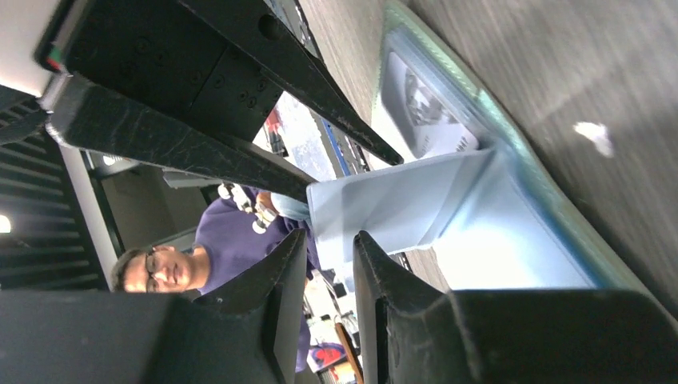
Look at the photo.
Operator: Farther one, the point at x=331, y=106 or the point at x=625, y=143?
Robot: point at x=331, y=106
Operator: Where along the depth axis is the point at x=526, y=238, counting from the camera? Give it in centimetres. Leave out the unit.
Robot: 10.8
Operator: Along the viewing direction, how far away is the point at x=660, y=249? Give it in centimetres. Leave out the unit.
Robot: 7.9
Operator: As seen in the photo, which lies farther from the camera: the point at x=516, y=160 or the point at x=40, y=197?
Robot: point at x=40, y=197
Operator: depth from camera for the point at x=614, y=245
Give it in centimetres. Leave out the unit.
Robot: 9.0
